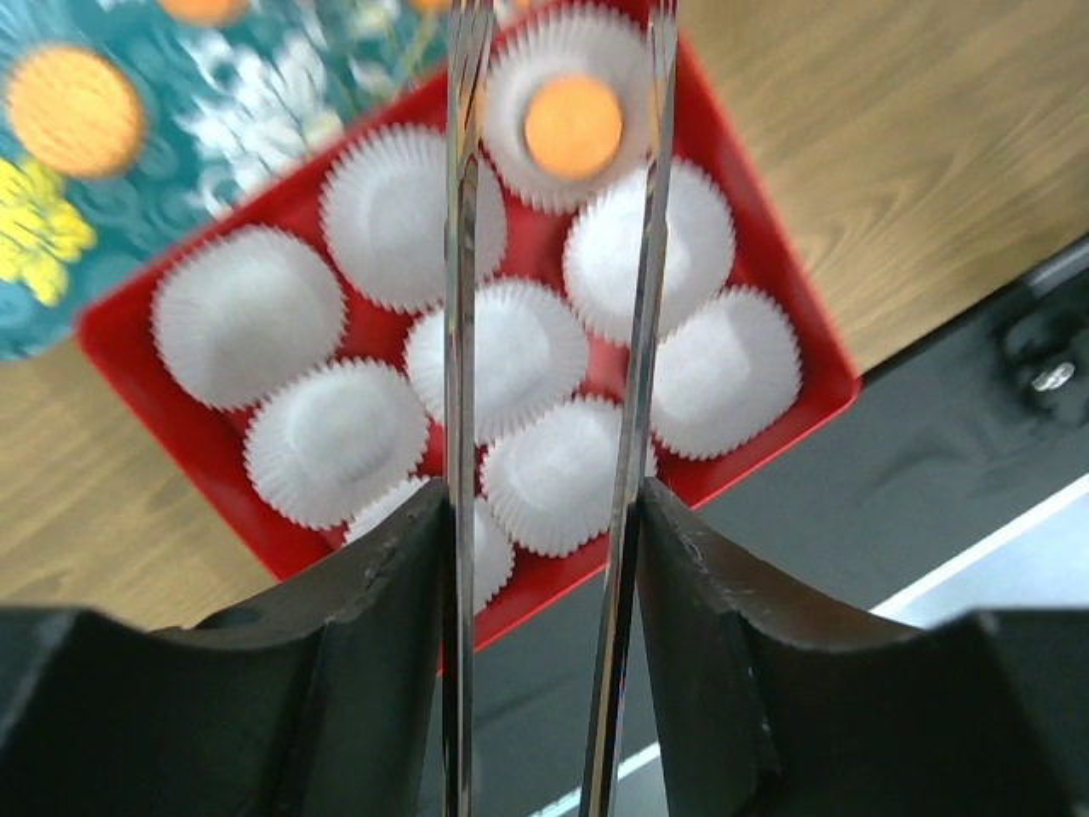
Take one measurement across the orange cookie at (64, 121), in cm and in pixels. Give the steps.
Real span: about 4.8 cm
Endpoints: (32, 154), (116, 70)
Apparent span = sqrt((116 - 32)^2 + (154 - 70)^2) = 119 px
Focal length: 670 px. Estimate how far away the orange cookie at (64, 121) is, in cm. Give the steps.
Distance from the camera = focal length * real span / apparent span = 670 * 4.8 / 119 = 27.0 cm
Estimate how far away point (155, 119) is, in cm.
27.6
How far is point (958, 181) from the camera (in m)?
0.329
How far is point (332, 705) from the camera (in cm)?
6.9
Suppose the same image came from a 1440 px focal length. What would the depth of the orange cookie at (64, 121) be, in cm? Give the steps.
Distance from the camera = focal length * real span / apparent span = 1440 * 4.8 / 119 = 58.1 cm
